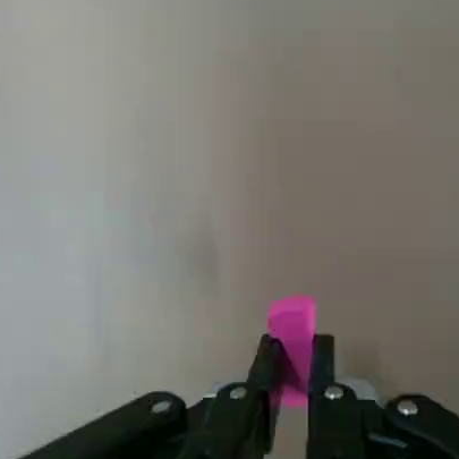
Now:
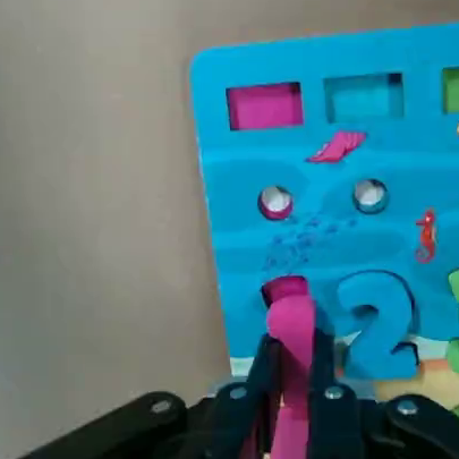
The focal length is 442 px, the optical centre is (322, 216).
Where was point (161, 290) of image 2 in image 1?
hidden
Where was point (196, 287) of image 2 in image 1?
hidden
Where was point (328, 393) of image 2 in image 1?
on the gripper
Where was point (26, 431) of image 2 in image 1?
out of view
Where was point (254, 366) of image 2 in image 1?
on the gripper
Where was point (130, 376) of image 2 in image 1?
out of view
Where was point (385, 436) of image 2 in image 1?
on the gripper
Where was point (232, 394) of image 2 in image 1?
on the gripper
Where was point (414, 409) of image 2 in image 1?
on the gripper
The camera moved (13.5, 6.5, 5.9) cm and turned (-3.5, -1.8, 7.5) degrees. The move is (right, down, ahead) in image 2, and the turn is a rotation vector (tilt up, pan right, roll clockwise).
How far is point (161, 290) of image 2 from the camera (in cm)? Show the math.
In image 1: hidden, so can't triangulate
Estimated depth ≈ 17.5 cm
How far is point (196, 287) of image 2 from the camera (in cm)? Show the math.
In image 1: hidden, so can't triangulate
Estimated depth ≈ 17.4 cm
